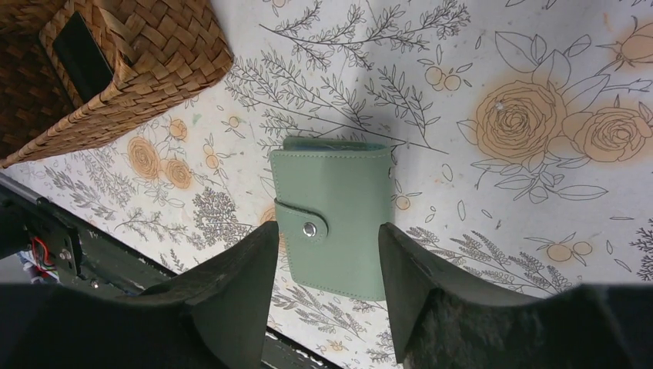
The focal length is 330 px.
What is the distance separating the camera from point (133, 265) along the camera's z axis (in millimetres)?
363

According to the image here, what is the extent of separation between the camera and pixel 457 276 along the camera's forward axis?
86 mm

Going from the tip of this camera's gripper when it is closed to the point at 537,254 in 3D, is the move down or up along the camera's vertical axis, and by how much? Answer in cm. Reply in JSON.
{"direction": "down", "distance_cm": 1.9}

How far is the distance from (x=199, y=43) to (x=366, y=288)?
187mm

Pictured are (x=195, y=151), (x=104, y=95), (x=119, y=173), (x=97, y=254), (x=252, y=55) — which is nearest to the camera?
(x=104, y=95)

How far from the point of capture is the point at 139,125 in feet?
0.894

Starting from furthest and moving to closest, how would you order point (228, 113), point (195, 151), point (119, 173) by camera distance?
1. point (119, 173)
2. point (195, 151)
3. point (228, 113)

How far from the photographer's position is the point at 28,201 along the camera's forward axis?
40.7cm

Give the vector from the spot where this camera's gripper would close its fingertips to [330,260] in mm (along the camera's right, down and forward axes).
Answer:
(2, 31, 77)

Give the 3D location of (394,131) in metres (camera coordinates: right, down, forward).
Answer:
(0.038, -0.033, 0.196)

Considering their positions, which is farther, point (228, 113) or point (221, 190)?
point (221, 190)

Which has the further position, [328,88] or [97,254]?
[97,254]

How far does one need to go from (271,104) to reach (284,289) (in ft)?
0.501

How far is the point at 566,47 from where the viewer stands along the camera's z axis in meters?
0.151

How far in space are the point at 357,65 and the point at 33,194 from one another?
0.440 meters

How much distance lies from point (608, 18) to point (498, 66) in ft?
0.145

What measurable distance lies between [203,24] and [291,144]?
91 millimetres

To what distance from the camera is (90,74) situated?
10.95 inches

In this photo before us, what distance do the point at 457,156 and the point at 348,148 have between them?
0.210 ft

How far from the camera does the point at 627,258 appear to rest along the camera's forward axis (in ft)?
0.558

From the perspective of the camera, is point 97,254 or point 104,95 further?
point 97,254

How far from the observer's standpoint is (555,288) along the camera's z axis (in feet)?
0.623

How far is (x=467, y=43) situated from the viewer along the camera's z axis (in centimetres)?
16.6

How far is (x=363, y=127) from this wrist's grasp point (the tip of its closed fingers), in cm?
8.0

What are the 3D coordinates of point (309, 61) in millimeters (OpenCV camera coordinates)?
(-12, -77, 202)

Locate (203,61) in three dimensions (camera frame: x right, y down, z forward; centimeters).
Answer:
(-7.7, -7.8, 20.3)

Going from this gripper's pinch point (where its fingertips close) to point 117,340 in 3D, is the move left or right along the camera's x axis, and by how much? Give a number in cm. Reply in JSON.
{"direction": "left", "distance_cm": 2.8}
